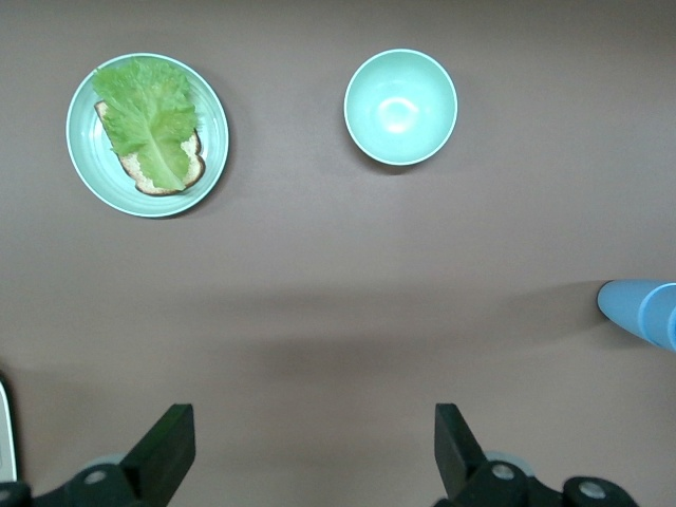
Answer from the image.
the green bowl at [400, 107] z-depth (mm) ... 526
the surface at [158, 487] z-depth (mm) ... 122
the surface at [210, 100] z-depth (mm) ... 518
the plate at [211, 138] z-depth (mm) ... 529
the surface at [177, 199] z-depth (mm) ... 534
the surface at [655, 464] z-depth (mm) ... 604
